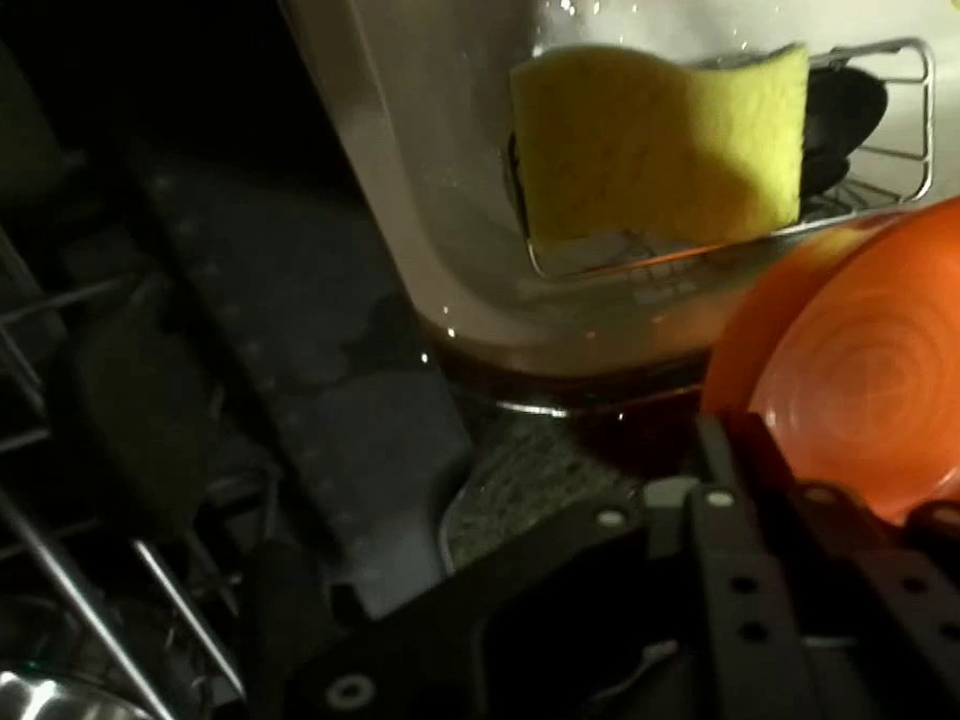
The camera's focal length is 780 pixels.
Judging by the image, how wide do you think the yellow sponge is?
2.6 inches
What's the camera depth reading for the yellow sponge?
11.9 inches
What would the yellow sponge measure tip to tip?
4.5 inches
